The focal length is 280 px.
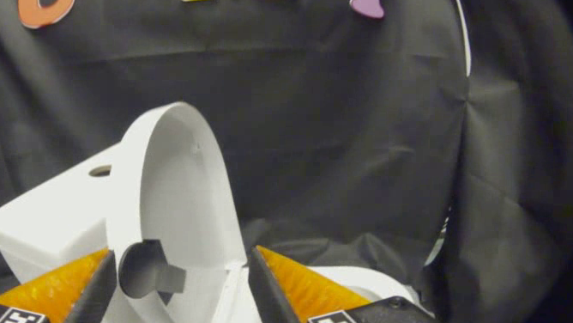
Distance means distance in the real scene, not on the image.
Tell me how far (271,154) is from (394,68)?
1.974 feet

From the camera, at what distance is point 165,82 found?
831mm

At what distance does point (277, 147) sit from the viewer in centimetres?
101.9

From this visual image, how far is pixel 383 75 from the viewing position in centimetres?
93.7

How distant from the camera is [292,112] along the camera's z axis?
97.1cm

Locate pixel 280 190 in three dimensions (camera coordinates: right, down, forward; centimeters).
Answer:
(-2.2, 13.0, 110.4)

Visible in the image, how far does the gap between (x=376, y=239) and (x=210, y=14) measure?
121.7cm

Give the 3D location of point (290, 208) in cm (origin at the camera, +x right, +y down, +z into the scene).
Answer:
(2.4, 22.1, 114.8)

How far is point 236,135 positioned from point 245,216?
41.1cm

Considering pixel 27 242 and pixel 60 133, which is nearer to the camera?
pixel 27 242

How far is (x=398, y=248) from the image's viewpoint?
3.729 feet

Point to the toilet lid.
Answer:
[177, 192]

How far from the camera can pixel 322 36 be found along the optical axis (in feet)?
2.81

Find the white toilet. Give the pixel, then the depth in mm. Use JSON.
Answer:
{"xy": [45, 224], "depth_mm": 166}

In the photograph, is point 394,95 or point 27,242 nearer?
point 27,242

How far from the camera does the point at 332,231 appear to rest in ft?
3.91

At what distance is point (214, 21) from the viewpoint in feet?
2.52

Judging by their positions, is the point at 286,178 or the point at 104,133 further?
the point at 286,178

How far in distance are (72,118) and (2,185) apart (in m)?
0.54
